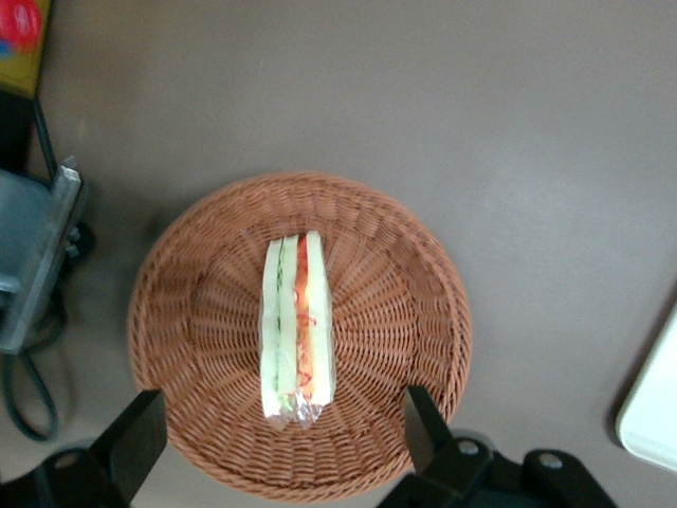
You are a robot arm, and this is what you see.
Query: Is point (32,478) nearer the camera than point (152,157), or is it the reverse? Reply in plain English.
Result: Comparing how far point (32,478) and point (152,157) are from the camera, the nearer is point (32,478).
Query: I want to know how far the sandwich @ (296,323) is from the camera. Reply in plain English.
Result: Measured from the camera, the sandwich @ (296,323) is 30.4 cm away.
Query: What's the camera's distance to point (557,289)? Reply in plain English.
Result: From where the picture was taken, point (557,289) is about 39.1 cm away.
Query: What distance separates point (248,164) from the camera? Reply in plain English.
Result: The camera's distance to point (248,164) comes out to 37.6 cm.
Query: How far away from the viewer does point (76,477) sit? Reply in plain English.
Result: The distance from the camera to point (76,477) is 9.4 cm.
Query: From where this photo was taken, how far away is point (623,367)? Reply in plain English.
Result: Looking through the camera, point (623,367) is about 40.2 cm away.
